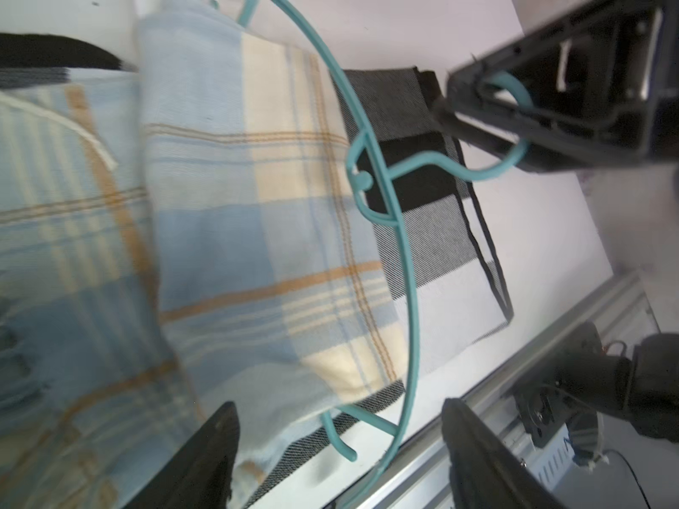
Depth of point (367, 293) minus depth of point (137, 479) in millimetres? 70
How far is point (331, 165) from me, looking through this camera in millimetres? 227
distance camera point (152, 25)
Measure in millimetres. 177
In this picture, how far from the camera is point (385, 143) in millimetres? 303
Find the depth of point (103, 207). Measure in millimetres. 176
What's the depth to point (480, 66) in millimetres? 128
